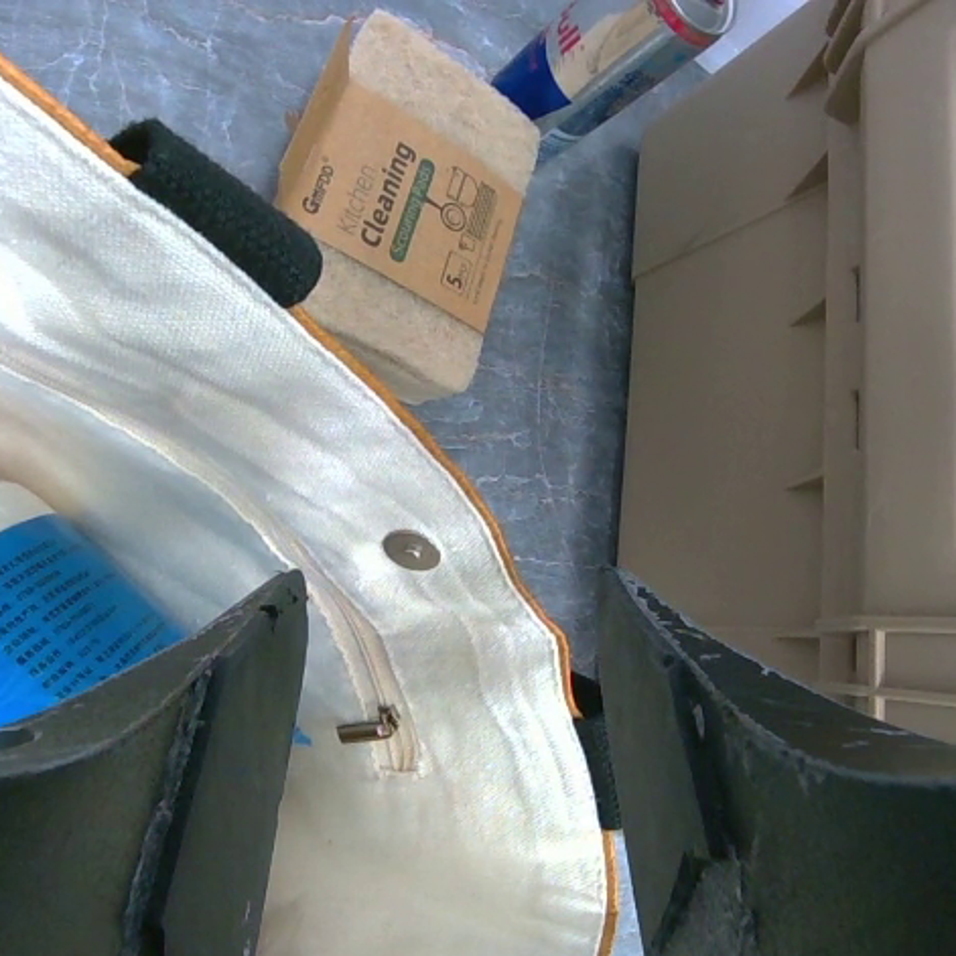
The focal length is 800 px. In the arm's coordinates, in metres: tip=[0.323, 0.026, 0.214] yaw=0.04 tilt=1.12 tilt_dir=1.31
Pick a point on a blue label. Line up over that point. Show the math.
Blue label: at (27, 620)
Spot straight below the gripper: (190, 614)
Error right in the image ≈ -0.065 m
Error up in the image ≈ -0.004 m
Image right, in the arm's axes = (cos(yaw), sin(yaw)) = (cos(0.04), sin(0.04)) = (0.999, 0.040)
Image up, in the arm's axes = (-sin(yaw), cos(yaw)) = (-0.040, 0.999)
Move = error right × image right + error up × image up = -0.065 × (0.999, 0.040) + (-0.004) × (-0.040, 0.999) = (-0.065, -0.007) m
Target = tip + move = (0.323, 0.026) + (-0.065, -0.007) = (0.258, 0.019) m
Distance to move = √((-0.065)² + (-0.007)²) = 0.065 m
Lined up to begin with (within 0.02 m)? 0.065 ≥ 0.02, so no
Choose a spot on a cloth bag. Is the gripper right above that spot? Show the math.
Cloth bag: at (76, 346)
Spot straight below the gripper: (190, 614)
Error right in the image ≈ -0.064 m
Error up in the image ≈ 0.044 m
Image right, in the arm's axes = (cos(yaw), sin(yaw)) = (cos(0.04), sin(0.04)) = (0.999, 0.040)
Image up, in the arm's axes = (-sin(yaw), cos(yaw)) = (-0.040, 0.999)
Move = error right × image right + error up × image up = -0.064 × (0.999, 0.040) + 0.044 × (-0.040, 0.999) = (-0.066, 0.041) m
Target = tip + move = (0.323, 0.026) + (-0.066, 0.041) = (0.257, 0.067) m
Distance to move = √((-0.066)² + 0.041²) = 0.078 m
Lined up (within 0.02 m)? 0.078 ≥ 0.02, so no
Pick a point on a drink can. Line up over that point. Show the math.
Drink can: at (603, 51)
Spot straight below the gripper: (190, 614)
Error right in the image ≈ 0.146 m
Error up in the image ≈ 0.250 m
Image right, in the arm's axes = (cos(yaw), sin(yaw)) = (cos(0.04), sin(0.04)) = (0.999, 0.040)
Image up, in the arm's axes = (-sin(yaw), cos(yaw)) = (-0.040, 0.999)
Move = error right × image right + error up × image up = 0.146 × (0.999, 0.040) + 0.250 × (-0.040, 0.999) = (0.136, 0.256) m
Target = tip + move = (0.323, 0.026) + (0.136, 0.256) = (0.459, 0.282) m
Distance to move = √(0.136² + 0.256²) = 0.290 m
Lined up to begin with (within 0.02 m)? 0.290 ≥ 0.02, so no
